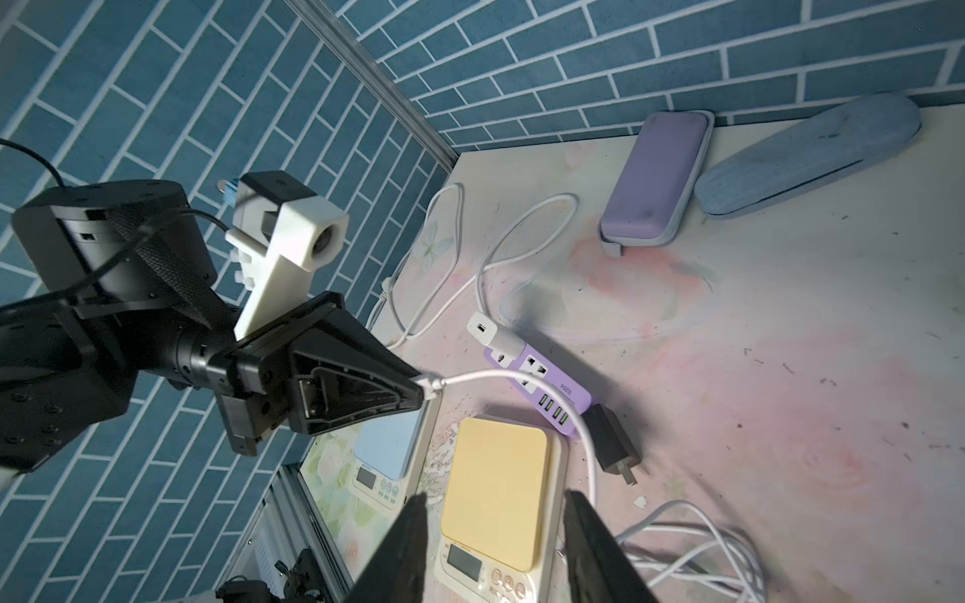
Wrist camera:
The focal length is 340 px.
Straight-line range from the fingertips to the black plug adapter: 10 in.
